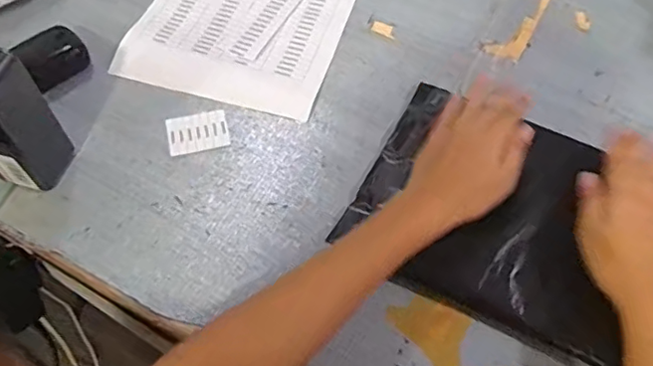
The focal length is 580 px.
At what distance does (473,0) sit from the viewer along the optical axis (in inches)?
25.23

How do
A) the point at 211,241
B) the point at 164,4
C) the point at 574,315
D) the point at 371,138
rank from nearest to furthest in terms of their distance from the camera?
the point at 574,315 → the point at 211,241 → the point at 371,138 → the point at 164,4

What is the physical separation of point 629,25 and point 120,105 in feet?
1.770

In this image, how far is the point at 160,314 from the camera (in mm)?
457

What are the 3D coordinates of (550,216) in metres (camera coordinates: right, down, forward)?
(0.180, 0.027, 0.465)

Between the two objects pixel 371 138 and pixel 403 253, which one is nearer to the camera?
pixel 403 253

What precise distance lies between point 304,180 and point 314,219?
41 millimetres

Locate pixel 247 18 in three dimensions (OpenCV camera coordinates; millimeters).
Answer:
(-86, -178, 626)

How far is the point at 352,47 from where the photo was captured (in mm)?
603

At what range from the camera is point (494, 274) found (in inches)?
17.89

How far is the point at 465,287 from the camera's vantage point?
17.92 inches

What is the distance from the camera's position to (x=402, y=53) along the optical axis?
600mm

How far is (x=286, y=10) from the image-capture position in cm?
63.3

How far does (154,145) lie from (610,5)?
0.512m

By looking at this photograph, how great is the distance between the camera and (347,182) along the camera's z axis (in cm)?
51.4

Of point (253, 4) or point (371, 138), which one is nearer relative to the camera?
point (371, 138)

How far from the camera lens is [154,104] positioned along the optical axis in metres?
0.563

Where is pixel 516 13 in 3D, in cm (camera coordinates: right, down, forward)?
(20.7, -18.5, 63.1)

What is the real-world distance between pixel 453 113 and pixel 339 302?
21.6 cm

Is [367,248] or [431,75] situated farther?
[431,75]

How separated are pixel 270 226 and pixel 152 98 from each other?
0.608ft

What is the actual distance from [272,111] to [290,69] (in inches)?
2.18

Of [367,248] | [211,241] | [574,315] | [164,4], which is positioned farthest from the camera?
[164,4]
